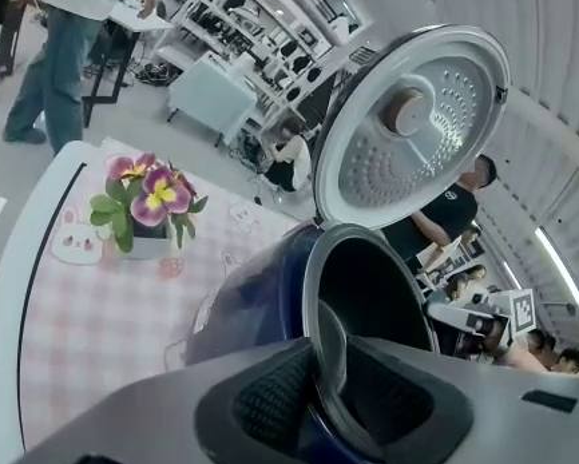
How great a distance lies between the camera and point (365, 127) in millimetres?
151

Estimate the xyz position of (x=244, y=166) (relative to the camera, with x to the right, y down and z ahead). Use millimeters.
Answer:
(-524, -739, 2258)

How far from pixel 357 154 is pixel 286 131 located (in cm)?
318.0

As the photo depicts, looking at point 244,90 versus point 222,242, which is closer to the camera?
point 222,242

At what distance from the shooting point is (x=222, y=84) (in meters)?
1.531

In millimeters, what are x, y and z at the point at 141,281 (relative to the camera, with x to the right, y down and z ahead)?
(-209, 66, 255)

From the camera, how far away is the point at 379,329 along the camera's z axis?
218 mm

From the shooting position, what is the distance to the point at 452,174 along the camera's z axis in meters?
0.249

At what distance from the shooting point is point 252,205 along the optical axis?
53.8 cm

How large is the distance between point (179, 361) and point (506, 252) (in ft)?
18.363

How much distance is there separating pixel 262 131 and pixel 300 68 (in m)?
1.110

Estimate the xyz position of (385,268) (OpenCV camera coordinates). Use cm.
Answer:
(10.7, 4.1, 20.8)

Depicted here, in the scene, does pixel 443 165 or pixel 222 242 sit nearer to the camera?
pixel 443 165

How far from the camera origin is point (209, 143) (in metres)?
2.003

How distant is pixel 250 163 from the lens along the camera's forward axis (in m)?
2.327

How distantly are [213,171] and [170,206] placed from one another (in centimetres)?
181.0

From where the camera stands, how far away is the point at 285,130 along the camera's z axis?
300.6cm

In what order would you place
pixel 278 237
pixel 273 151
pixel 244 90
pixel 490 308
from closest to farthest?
pixel 490 308 → pixel 278 237 → pixel 244 90 → pixel 273 151

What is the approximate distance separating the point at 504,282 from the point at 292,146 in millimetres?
5406

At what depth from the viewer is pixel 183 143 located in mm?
1721

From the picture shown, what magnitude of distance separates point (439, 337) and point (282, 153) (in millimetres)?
2168

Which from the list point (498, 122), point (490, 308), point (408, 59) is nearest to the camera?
point (408, 59)

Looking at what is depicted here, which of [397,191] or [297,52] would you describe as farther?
[297,52]
